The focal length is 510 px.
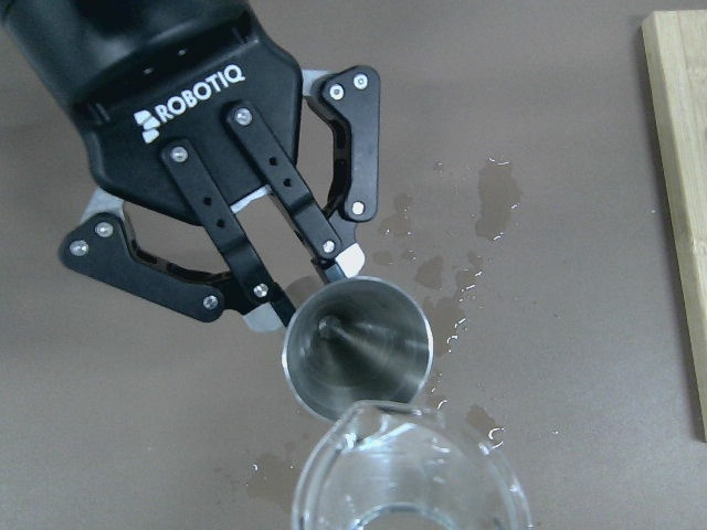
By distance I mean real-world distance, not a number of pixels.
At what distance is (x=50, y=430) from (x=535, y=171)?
0.385 meters

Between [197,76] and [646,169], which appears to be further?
[646,169]

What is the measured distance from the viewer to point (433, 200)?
37.6 cm

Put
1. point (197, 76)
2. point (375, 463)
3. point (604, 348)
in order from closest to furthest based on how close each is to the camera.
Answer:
1. point (375, 463)
2. point (197, 76)
3. point (604, 348)

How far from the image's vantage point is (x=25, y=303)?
346 mm

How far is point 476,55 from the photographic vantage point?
392 millimetres

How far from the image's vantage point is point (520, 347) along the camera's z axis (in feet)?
1.208

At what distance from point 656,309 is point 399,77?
25.9cm

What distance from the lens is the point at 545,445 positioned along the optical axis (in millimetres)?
361

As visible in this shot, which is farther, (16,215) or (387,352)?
(16,215)

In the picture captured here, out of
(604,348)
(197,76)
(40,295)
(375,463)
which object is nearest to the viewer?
(375,463)

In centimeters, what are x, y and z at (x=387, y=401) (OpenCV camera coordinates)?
(1.1, 4.8, 17.7)

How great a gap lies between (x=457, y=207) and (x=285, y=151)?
208 millimetres

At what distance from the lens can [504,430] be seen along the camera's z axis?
14.19 inches

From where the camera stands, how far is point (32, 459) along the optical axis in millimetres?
334

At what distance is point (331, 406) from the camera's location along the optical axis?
175mm

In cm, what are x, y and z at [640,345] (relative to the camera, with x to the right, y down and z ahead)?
(21.0, 6.0, 37.5)

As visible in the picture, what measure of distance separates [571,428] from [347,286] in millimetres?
269

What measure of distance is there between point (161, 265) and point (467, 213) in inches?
9.46

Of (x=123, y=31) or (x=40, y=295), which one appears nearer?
(x=123, y=31)

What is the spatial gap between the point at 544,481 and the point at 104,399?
308mm

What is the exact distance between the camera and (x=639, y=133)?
15.55 inches

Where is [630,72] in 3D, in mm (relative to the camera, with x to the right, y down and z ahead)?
(217, -150, 401)
